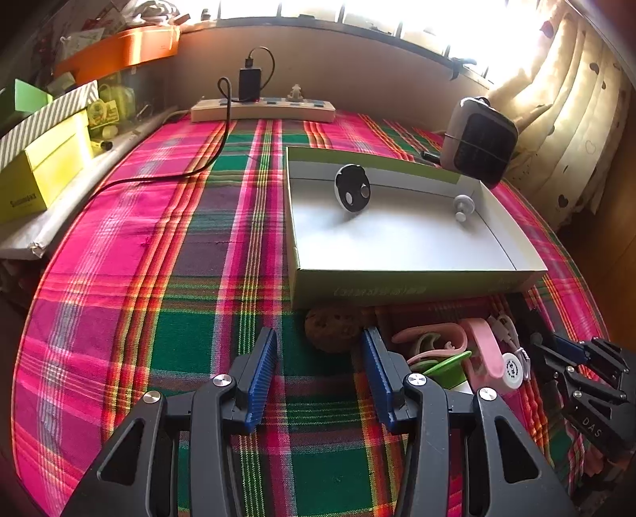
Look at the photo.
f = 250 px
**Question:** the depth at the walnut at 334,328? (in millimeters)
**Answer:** Depth: 117 mm.

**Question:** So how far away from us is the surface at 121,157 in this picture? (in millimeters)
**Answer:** Somewhere near 270 mm.

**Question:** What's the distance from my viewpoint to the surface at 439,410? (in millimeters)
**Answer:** Estimated at 60 mm.

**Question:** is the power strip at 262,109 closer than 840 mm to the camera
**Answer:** yes

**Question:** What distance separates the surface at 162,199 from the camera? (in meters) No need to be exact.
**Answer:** That's 0.19 m.

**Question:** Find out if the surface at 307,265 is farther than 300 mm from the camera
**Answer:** no

